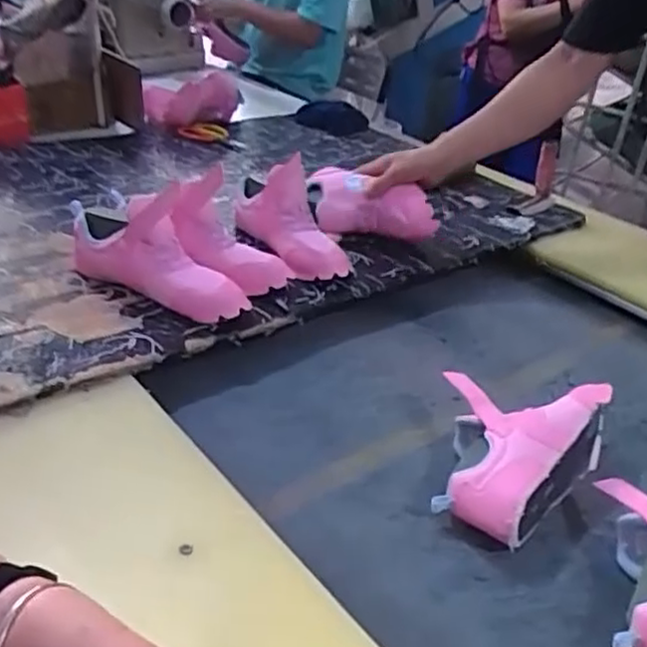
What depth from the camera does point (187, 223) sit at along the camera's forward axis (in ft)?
3.19

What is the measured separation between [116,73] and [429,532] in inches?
52.33

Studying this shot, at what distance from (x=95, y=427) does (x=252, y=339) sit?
306mm

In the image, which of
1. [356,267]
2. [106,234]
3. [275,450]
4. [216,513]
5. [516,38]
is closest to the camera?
[216,513]

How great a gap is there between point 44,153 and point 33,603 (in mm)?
1205

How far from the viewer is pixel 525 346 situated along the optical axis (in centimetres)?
103.5

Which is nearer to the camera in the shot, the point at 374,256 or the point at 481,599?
the point at 481,599

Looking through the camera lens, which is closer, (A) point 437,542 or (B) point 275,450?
(A) point 437,542

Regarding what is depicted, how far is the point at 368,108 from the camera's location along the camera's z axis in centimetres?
268.5

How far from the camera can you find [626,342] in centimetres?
108.3

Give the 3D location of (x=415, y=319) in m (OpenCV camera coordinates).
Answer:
(0.140, -0.007, 1.067)

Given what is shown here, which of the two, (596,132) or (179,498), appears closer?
(179,498)

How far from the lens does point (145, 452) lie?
0.68 meters

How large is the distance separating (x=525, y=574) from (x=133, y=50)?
192.1cm

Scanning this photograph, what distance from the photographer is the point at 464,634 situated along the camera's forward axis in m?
0.61

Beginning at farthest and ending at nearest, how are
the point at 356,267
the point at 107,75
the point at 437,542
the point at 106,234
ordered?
the point at 107,75, the point at 356,267, the point at 106,234, the point at 437,542

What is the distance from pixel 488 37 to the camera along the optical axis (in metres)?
2.01

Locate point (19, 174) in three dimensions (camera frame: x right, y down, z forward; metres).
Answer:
(-0.558, -0.273, 1.286)

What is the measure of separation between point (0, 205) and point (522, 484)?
945mm

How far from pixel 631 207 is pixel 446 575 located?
175.2cm

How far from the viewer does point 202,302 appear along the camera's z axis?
914 mm

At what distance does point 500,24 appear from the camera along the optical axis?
1.95 meters

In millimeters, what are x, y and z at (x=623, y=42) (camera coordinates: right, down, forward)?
(486, -456, 1137)
